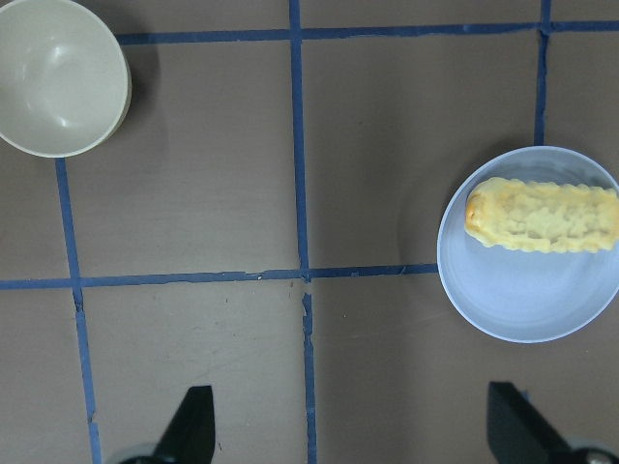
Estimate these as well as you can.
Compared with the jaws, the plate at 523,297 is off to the right.
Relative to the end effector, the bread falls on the right.
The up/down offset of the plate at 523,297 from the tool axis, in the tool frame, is 4.6 cm down.
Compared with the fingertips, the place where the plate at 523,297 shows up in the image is higher.
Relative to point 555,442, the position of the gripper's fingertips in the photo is higher.
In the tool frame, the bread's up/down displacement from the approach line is 4.3 cm up.
